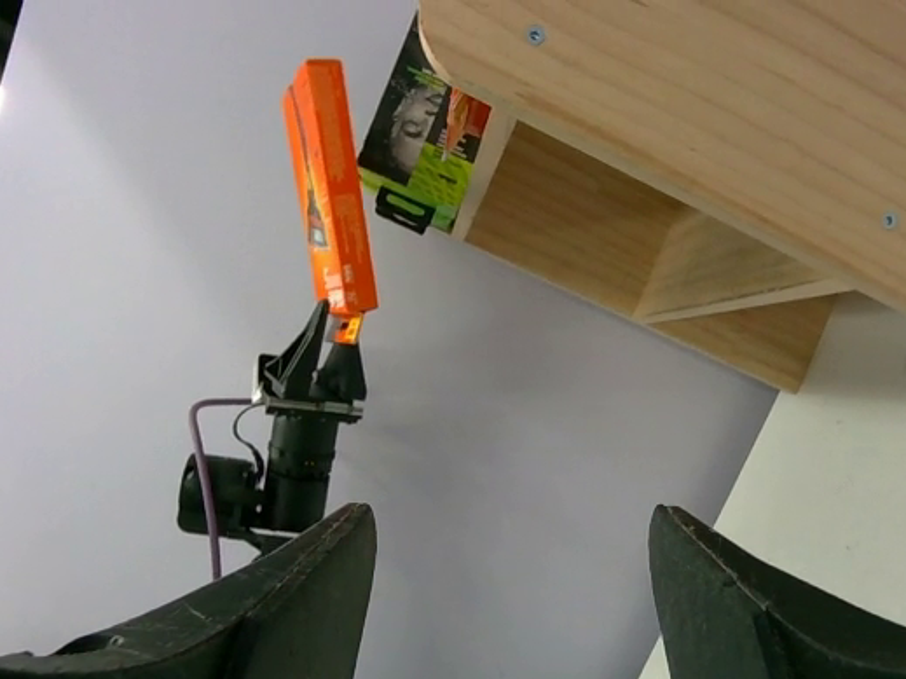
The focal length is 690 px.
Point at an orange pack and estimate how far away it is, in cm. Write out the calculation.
Position in the image: (316, 109)
Opposite edges: (309, 62), (350, 327)
Apparent span = √((350 − 309)² + (327 − 62)²) = 268 px
True span ≈ 18.6 cm
Depth = focal length × true span ÷ apparent span = 690 × 18.6 ÷ 268 = 47.9 cm
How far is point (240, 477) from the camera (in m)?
0.592
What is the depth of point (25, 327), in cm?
75.1
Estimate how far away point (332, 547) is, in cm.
11.5
